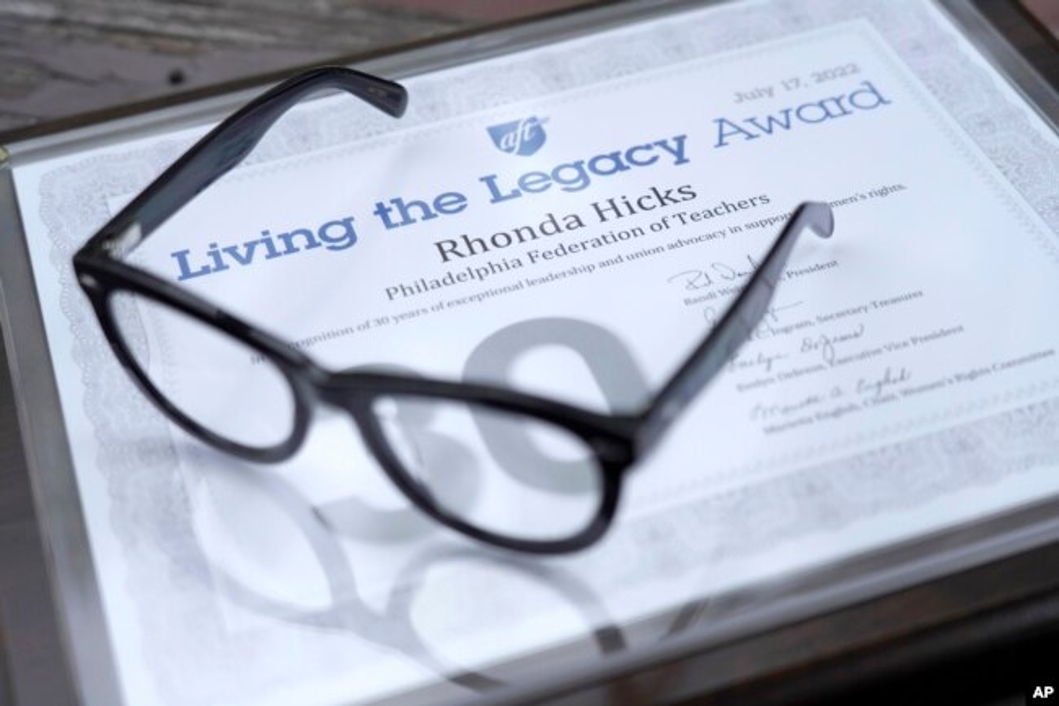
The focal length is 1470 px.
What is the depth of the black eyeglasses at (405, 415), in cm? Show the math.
Edges: (114, 215), (711, 383)
Real size ≈ 14.8 cm
Apparent size = √((711 − 114)² + (383 − 215)²) = 620 px
Depth = focal length × real size ÷ apparent size = 1470 × 14.8 ÷ 620 = 35.1 cm
